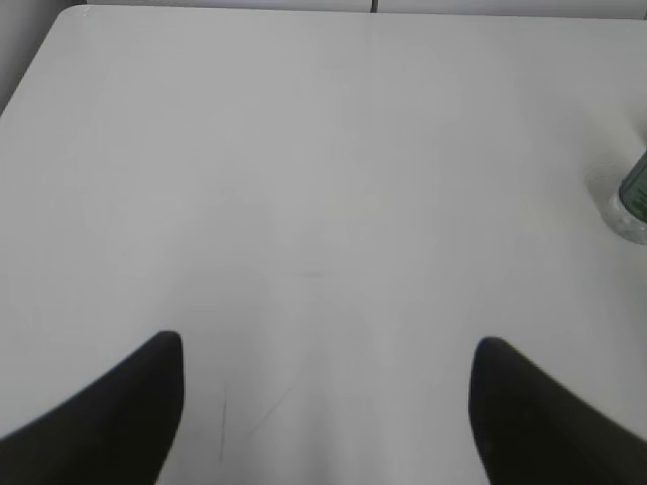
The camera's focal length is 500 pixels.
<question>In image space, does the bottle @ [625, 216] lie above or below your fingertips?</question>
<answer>In the 2D image, the bottle @ [625, 216] is above the fingertips.</answer>
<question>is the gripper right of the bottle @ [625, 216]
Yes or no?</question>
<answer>No.</answer>
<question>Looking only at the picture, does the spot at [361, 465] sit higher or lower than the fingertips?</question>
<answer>The spot at [361, 465] is lower in the picture.</answer>
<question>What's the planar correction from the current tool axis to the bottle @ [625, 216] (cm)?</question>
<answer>It's 26.0 centimeters to the right and 7.8 centimeters down.</answer>
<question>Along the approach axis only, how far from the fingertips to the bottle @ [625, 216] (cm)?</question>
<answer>31.4 centimeters in the pointing direction.</answer>
